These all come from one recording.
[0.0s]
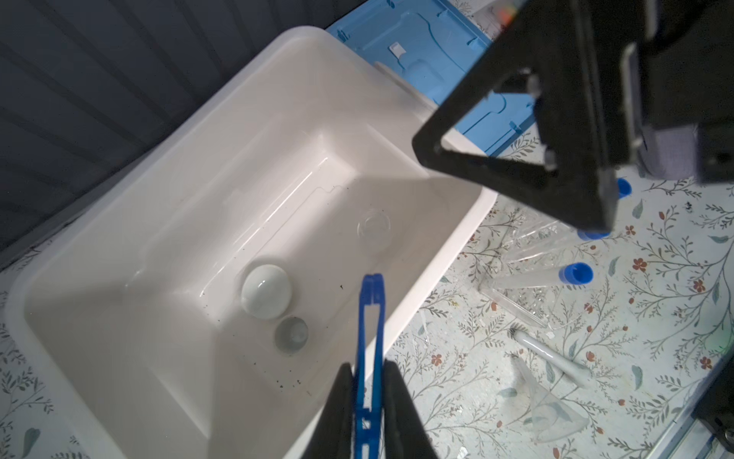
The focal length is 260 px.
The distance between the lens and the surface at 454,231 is 195 millimeters.
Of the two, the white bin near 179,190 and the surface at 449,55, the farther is the surface at 449,55.
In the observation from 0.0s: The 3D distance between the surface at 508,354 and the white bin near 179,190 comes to 415 millimeters.
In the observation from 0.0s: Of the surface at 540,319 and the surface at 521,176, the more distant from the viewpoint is the surface at 540,319.
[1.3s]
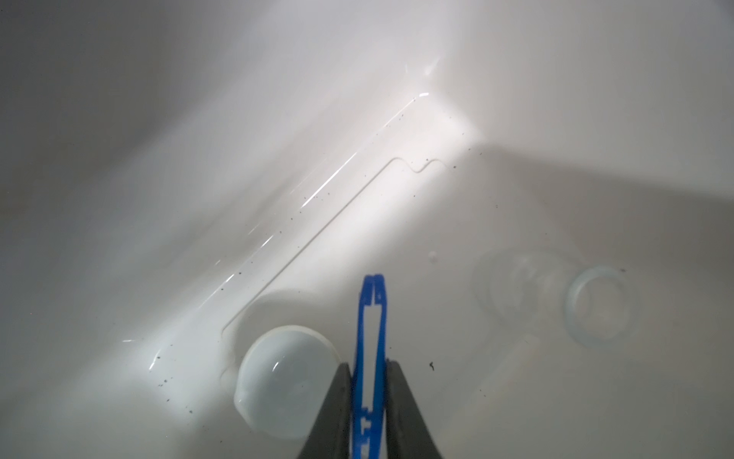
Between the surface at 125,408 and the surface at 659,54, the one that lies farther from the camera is the surface at 125,408.
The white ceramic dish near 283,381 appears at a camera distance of 159 millimeters.
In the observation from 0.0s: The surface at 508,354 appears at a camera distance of 336 millimeters.
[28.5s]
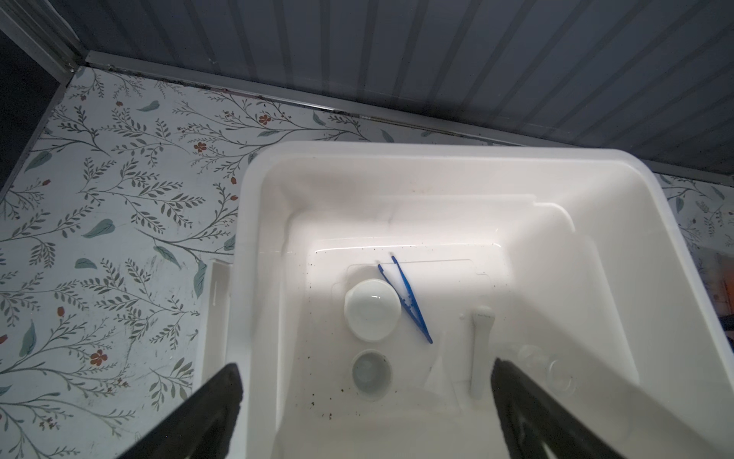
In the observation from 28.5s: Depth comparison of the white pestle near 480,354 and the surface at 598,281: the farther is the white pestle near 480,354.
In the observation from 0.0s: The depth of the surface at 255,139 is 271 millimeters.
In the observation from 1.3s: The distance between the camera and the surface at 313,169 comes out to 177 millimeters.
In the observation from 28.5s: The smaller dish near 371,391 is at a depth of 259 millimeters.
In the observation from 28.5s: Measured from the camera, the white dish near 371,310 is 296 millimeters away.
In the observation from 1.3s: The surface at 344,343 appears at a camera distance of 179 millimeters.
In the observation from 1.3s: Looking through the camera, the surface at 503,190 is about 192 millimeters away.
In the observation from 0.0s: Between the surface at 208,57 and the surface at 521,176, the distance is 469 millimeters.
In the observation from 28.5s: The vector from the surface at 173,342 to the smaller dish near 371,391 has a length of 218 millimeters.
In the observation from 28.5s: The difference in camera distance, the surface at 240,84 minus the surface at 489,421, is 100 millimeters.
